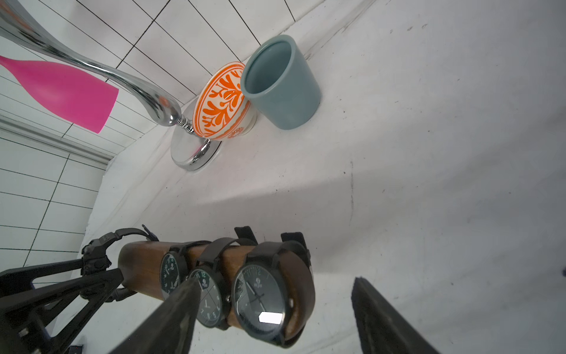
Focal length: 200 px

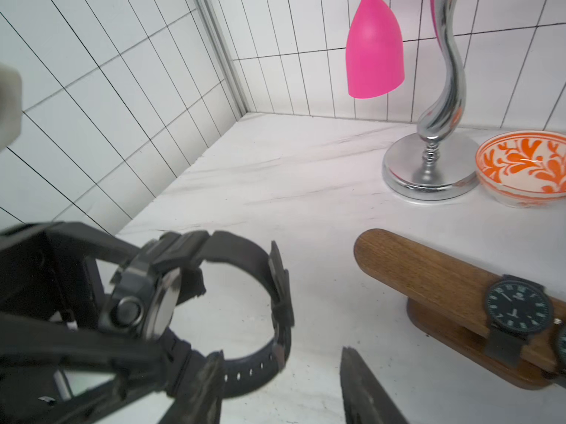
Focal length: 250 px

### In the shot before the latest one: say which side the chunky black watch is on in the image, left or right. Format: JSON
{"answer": "left"}

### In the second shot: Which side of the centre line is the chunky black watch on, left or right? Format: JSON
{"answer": "right"}

